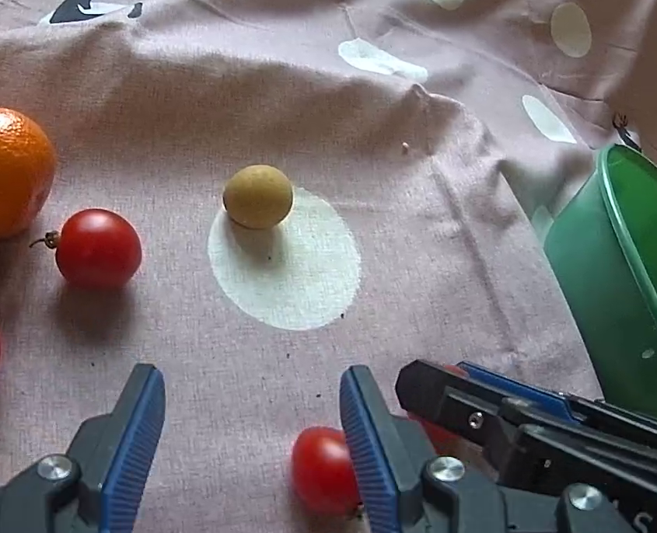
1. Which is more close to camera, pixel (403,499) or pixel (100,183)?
Pixel (403,499)
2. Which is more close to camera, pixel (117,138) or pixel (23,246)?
Pixel (23,246)
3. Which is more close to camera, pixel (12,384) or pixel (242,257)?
Pixel (12,384)
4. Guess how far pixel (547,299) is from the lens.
0.211 metres
